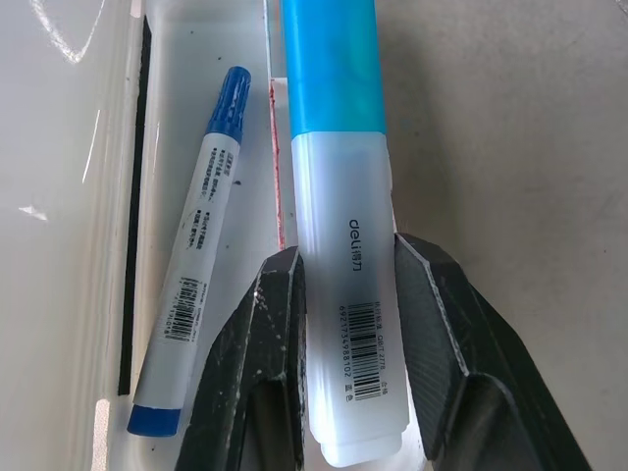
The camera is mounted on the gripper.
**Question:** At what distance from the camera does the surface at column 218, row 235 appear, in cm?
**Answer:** Around 12.7 centimetres

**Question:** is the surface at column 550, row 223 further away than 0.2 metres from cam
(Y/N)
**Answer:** N

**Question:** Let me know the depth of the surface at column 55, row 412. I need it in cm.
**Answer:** Around 10.8 centimetres

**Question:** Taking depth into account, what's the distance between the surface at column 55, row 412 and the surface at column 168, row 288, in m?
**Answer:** Around 0.045 metres

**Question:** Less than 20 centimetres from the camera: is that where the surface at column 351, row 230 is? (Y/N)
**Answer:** Y

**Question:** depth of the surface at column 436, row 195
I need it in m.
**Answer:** Around 0.151 metres

